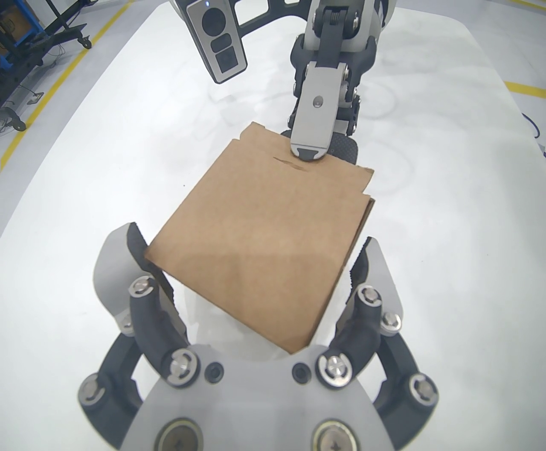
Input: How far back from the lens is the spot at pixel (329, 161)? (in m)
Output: Maybe 0.114 meters.
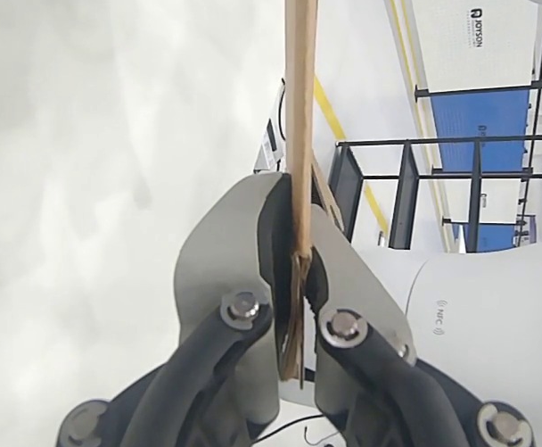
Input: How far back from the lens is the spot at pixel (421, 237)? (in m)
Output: Maybe 3.737 meters.
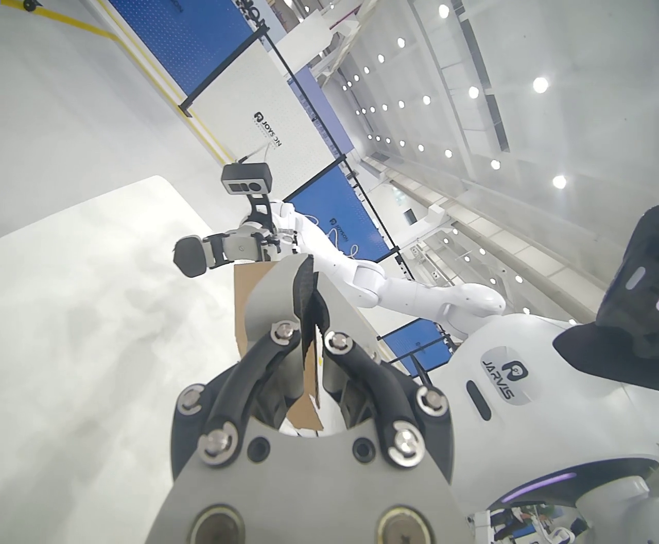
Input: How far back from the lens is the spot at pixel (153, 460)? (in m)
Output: Maybe 0.304 meters.
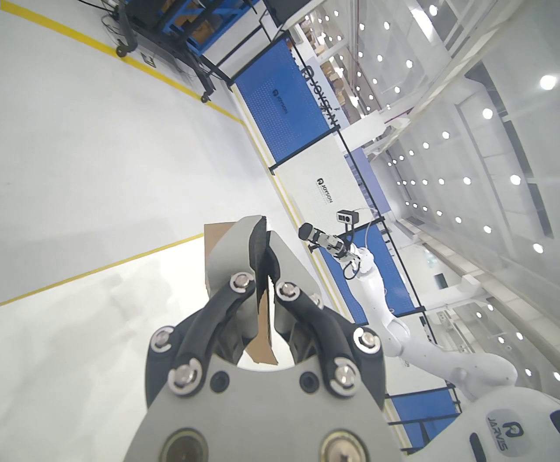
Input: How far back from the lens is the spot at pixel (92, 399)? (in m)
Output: Maybe 0.227 meters.
